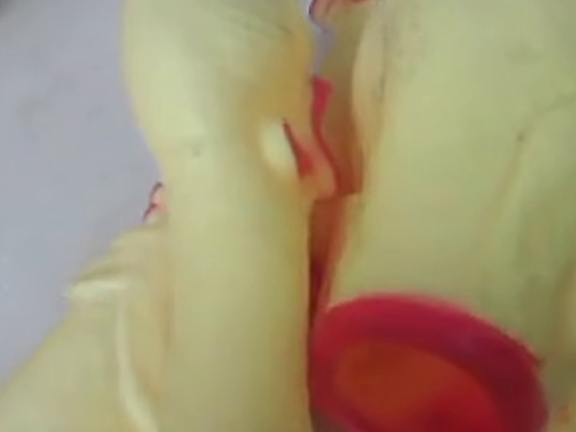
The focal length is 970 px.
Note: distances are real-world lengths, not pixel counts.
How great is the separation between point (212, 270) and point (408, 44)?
6.4 centimetres

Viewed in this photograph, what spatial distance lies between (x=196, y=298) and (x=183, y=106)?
0.128 ft

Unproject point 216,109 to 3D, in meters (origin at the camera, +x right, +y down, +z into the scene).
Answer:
(-0.014, -0.021, 0.196)

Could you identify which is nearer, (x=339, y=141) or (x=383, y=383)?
(x=383, y=383)

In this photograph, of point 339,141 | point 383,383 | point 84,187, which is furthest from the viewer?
point 84,187

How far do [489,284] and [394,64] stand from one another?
5.7 centimetres

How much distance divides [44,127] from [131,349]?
132 millimetres

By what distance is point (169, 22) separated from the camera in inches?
7.95

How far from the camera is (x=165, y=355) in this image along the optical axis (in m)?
0.188

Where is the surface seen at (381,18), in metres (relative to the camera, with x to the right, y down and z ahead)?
(0.021, -0.045, 0.223)

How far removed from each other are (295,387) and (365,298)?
2.1 cm

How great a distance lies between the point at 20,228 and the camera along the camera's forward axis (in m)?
0.288

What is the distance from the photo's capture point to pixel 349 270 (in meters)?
0.184

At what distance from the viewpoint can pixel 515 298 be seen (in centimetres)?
17.0

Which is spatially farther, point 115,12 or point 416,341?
point 115,12

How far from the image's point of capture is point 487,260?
0.567ft

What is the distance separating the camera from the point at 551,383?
0.173 metres

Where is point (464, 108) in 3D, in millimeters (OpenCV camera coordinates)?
(35, -21, 191)

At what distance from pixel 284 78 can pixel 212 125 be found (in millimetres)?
21

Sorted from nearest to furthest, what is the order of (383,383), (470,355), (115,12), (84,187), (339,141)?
(470,355) → (383,383) → (339,141) → (84,187) → (115,12)

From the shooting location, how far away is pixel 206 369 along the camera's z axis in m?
0.179

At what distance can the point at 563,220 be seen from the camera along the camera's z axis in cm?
17.7

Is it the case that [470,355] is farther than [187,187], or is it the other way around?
[187,187]
